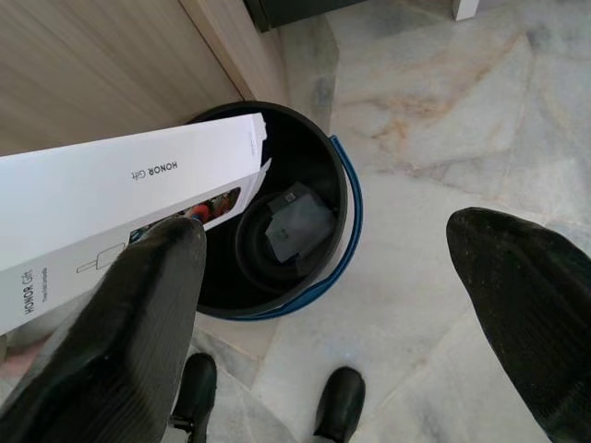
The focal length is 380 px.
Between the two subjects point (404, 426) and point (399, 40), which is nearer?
point (404, 426)

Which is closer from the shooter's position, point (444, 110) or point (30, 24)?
point (30, 24)

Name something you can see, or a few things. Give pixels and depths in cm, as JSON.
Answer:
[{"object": "bin", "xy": [343, 185], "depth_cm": 45.9}, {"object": "box", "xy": [119, 188], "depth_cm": 26.8}]

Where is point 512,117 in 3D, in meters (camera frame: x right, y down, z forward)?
(0.409, -0.192, 0.690)

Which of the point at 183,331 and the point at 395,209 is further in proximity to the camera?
the point at 395,209

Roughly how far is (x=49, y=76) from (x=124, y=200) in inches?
10.18

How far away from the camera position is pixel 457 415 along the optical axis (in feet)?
1.965

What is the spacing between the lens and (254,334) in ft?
2.317

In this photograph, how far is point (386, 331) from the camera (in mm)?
650

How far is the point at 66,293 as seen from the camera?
0.868 feet

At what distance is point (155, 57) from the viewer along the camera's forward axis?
16.30 inches

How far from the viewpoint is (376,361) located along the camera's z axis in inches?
25.34

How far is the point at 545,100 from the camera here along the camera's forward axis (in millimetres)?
685

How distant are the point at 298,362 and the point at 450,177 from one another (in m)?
0.438

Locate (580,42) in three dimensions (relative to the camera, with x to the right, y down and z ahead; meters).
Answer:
(0.537, -0.333, 0.694)

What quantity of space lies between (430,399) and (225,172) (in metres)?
0.513

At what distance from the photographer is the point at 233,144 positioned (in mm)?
364

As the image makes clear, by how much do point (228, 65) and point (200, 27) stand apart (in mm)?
66
